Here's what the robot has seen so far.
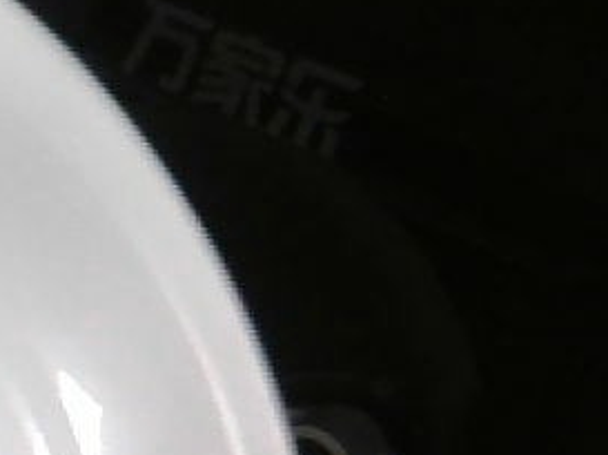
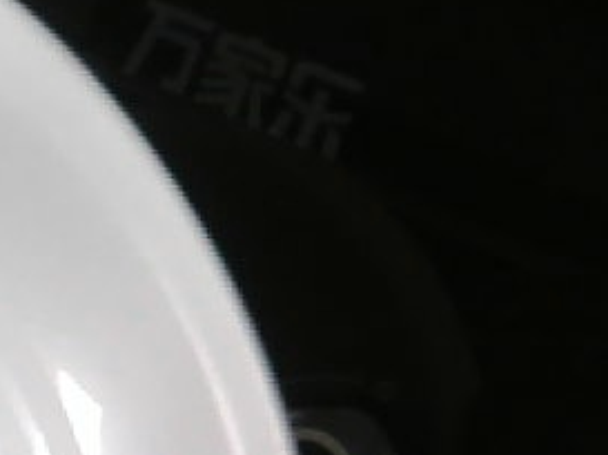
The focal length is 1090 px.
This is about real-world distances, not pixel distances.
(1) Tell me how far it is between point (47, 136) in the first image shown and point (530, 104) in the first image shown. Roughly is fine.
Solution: 4 inches
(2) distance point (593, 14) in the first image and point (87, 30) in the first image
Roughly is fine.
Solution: 4 inches
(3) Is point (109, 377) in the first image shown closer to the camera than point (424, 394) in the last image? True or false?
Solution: True
